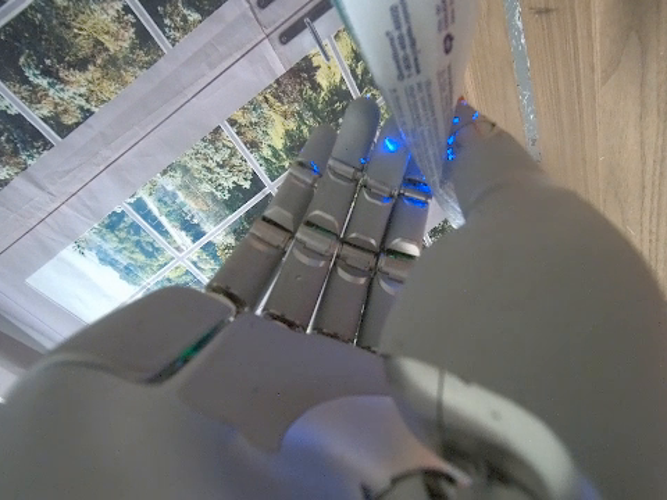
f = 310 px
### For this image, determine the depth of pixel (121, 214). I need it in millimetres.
513 mm

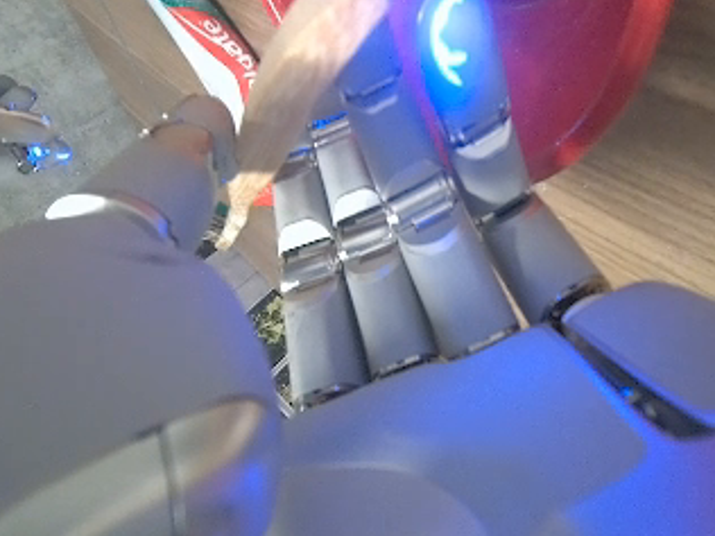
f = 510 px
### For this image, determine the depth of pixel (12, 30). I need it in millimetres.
765 mm

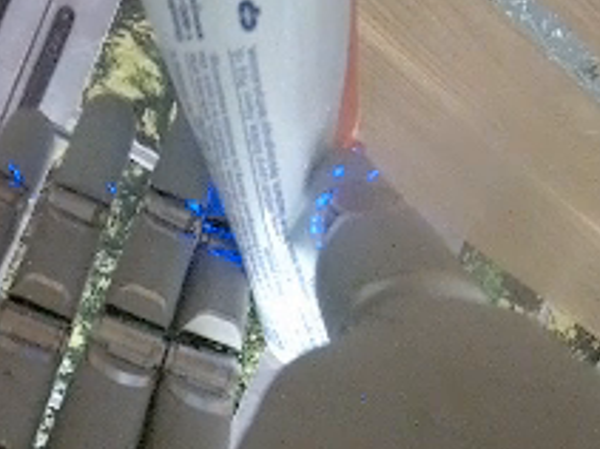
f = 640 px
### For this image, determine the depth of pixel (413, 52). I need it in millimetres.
388 mm

